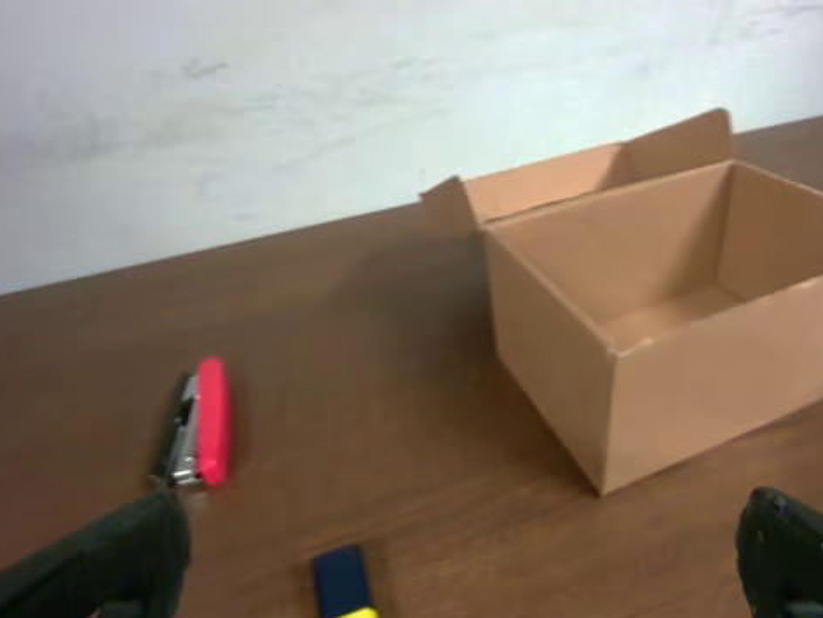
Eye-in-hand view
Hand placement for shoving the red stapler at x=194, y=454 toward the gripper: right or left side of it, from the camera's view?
left
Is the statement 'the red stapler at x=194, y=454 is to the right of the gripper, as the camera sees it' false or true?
false
